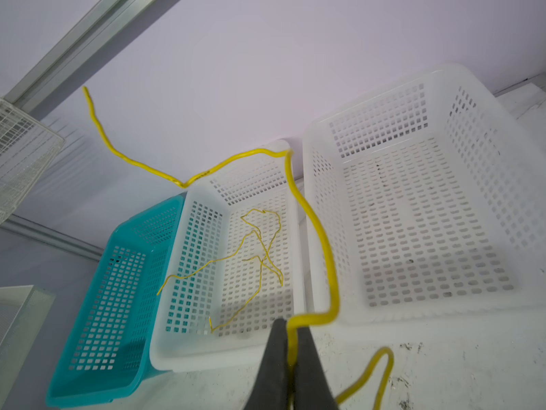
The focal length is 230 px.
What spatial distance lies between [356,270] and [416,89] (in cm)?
29.6

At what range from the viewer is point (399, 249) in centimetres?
33.9

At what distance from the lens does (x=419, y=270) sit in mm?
315

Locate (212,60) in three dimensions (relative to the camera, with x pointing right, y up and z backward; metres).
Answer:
(-0.092, 0.207, -0.352)

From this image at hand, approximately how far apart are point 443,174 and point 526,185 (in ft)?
0.416

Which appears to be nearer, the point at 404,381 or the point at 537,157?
the point at 537,157

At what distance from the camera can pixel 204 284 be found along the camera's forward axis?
0.471 metres

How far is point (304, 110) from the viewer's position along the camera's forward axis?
41.9cm

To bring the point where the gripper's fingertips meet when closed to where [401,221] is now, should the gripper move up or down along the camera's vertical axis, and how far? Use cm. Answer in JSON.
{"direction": "up", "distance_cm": 2.3}

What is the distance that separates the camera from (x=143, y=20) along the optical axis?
0.311m

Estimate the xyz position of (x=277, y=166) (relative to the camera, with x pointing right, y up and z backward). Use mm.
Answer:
(12, 79, -492)

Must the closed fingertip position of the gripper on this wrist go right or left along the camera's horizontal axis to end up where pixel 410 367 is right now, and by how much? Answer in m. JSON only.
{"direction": "right", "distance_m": 0.164}

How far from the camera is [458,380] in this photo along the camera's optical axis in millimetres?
251

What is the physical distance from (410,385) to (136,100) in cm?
55.5

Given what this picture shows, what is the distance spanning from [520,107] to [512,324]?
0.360m

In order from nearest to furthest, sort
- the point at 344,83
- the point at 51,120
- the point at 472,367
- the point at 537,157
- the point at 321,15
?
the point at 537,157 < the point at 472,367 < the point at 321,15 < the point at 344,83 < the point at 51,120

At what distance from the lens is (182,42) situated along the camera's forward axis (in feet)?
1.092

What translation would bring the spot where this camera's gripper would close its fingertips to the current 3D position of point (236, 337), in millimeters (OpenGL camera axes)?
(-68, -169, -322)

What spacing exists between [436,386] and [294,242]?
22.5 cm

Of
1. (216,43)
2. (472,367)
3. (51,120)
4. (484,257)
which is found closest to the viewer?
(472,367)

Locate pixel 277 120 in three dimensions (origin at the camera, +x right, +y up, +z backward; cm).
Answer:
(1.1, 15.1, -43.6)

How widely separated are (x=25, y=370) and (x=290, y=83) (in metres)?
0.842

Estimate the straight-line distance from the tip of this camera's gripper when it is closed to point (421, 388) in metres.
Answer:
0.285

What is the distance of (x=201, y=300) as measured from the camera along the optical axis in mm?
453

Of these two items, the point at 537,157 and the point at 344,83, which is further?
the point at 344,83

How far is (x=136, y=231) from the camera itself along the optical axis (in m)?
0.641

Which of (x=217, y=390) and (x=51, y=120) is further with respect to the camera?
(x=51, y=120)
